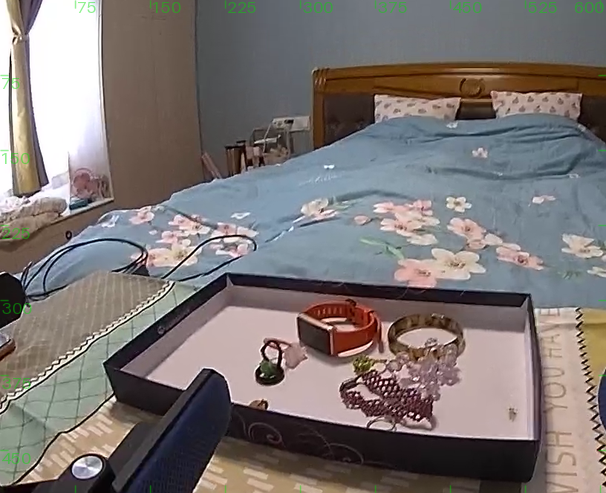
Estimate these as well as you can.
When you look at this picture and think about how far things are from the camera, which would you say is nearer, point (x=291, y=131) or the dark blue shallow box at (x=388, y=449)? The dark blue shallow box at (x=388, y=449)
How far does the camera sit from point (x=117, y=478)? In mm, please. 72 millimeters
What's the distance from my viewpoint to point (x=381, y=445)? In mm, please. 227 millimeters
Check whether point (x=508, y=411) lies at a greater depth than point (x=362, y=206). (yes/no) No
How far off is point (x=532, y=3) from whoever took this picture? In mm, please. 1862 millimeters
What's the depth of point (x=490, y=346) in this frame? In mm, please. 333 millimeters
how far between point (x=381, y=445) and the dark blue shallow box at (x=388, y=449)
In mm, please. 4 millimeters
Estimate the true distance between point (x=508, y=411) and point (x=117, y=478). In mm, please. 257 millimeters
